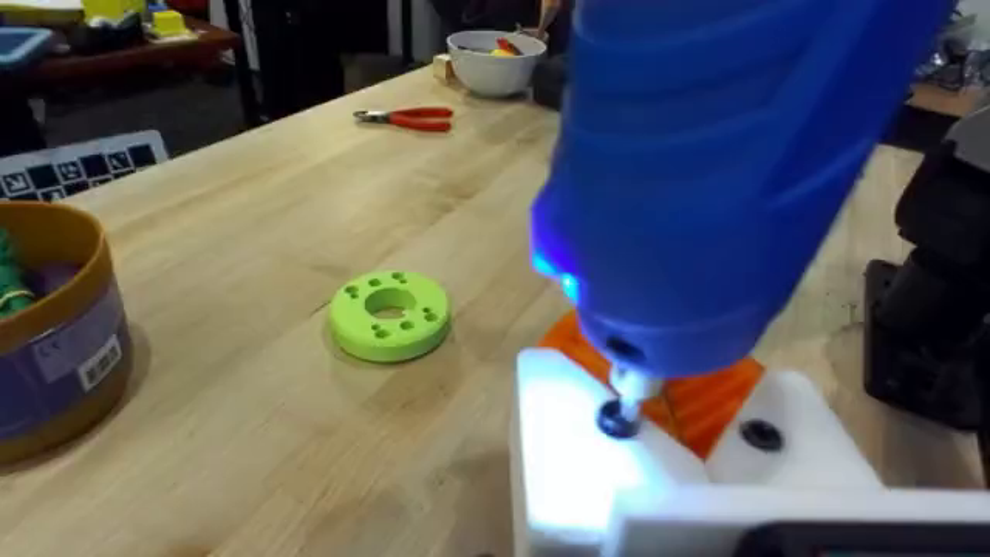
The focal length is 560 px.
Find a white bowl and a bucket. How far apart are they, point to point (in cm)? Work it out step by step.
White bowl: pixel (495, 62), depth ≈ 81.2 cm
Bucket: pixel (45, 334), depth ≈ 28.3 cm
Difference across the image ≈ 41.5 cm
Depth difference = 81.2 - 28.3 = 52.9 cm
Total distance = √(difference across the image² + depth difference²) = √(41.5² + 52.9²) = 67.2 cm
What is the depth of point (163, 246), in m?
0.496
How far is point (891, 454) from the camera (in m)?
0.362
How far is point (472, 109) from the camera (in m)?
0.834
